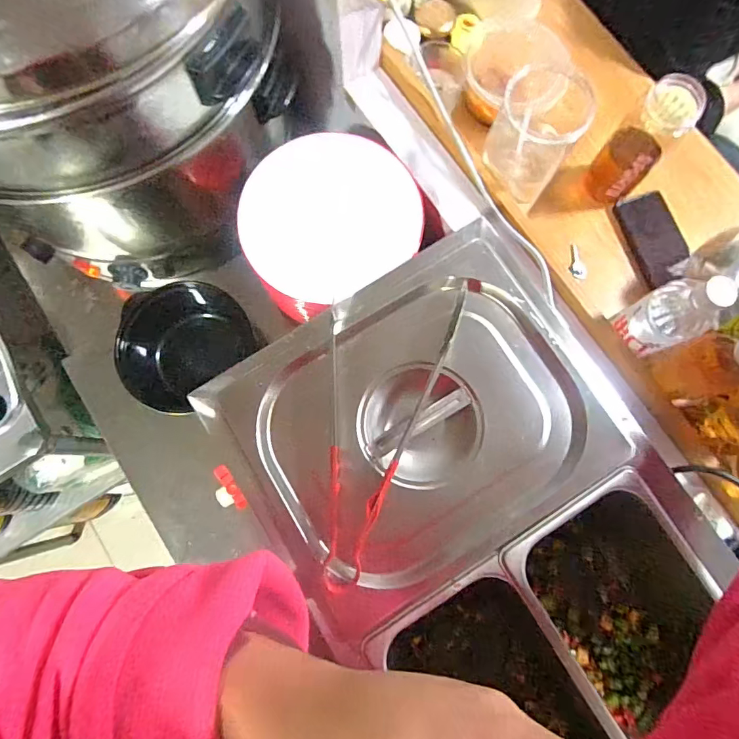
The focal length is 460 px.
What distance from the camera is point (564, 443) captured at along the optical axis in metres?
0.450

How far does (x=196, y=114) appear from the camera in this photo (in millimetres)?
498

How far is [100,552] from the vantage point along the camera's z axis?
1.383 meters

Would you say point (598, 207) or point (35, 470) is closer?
point (598, 207)

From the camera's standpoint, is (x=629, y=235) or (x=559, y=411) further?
(x=629, y=235)

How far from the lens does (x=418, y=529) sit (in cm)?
44.4

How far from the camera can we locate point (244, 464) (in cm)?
43.9

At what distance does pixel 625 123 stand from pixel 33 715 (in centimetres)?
78.1

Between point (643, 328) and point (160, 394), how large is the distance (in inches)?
24.95

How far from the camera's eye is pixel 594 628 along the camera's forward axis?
533 mm

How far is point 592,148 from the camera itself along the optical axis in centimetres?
68.5

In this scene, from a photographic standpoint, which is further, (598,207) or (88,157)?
(598,207)

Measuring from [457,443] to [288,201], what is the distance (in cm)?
35.8

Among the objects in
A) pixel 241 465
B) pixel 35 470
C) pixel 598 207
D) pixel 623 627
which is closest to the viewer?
pixel 241 465

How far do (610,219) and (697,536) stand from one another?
45.8cm

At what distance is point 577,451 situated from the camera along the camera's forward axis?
0.448m

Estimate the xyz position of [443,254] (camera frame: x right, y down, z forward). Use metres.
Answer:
(0.078, -0.122, 0.486)

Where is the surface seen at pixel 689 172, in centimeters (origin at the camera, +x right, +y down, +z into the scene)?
(50.7, -31.2, 72.5)

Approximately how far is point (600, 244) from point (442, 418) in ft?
1.390

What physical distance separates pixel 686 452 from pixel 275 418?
1.563 feet

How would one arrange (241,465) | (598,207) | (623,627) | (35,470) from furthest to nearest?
(35,470) > (598,207) > (623,627) > (241,465)

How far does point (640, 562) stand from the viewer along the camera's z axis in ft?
1.817

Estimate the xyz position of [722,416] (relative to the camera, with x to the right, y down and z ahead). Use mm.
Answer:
(380, 50, 492)
